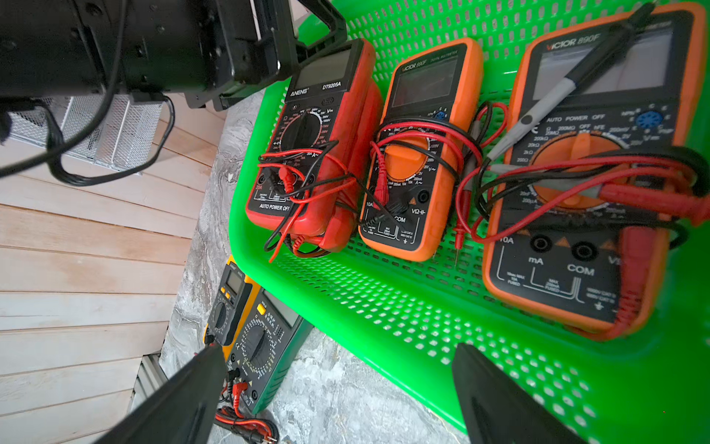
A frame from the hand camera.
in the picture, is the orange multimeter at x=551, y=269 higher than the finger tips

Yes

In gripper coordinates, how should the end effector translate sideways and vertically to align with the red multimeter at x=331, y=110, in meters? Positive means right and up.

-0.010, 0.070

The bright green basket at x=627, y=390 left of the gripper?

No

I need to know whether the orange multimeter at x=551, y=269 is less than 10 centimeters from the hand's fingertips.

No

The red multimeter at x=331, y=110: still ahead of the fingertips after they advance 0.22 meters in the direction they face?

No

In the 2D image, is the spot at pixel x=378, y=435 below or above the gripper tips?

Below

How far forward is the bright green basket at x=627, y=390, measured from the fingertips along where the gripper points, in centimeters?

1.4

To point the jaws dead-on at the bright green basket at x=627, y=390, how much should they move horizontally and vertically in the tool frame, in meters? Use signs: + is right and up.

0.143, -0.040

